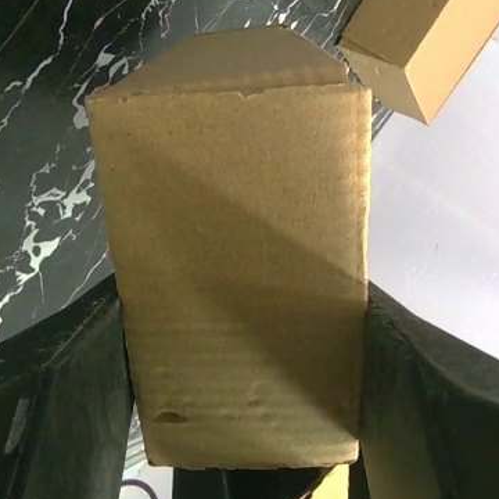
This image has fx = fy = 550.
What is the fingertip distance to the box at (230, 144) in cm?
5.7
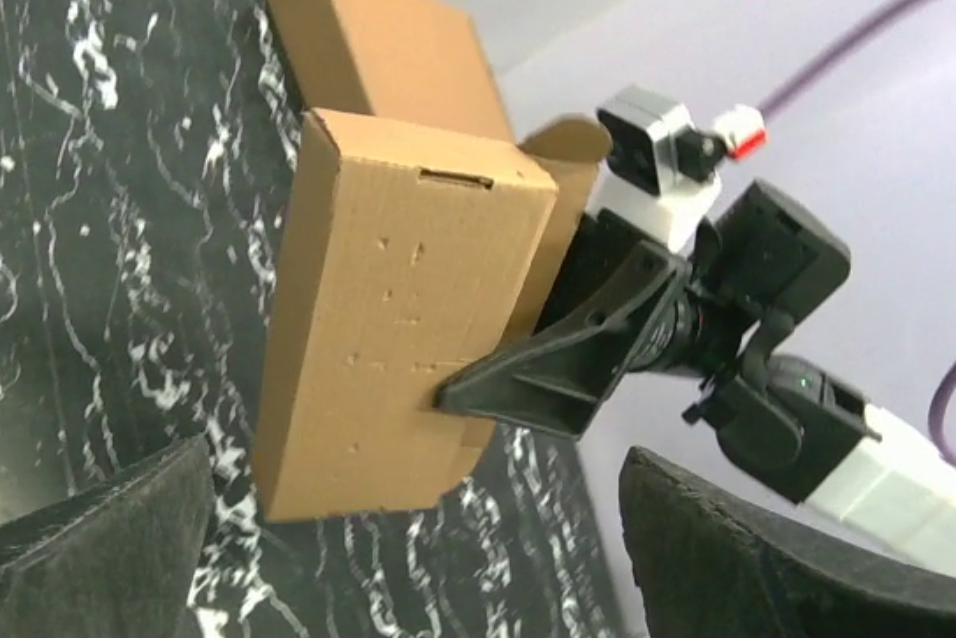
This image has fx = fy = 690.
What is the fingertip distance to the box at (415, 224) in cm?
13.0
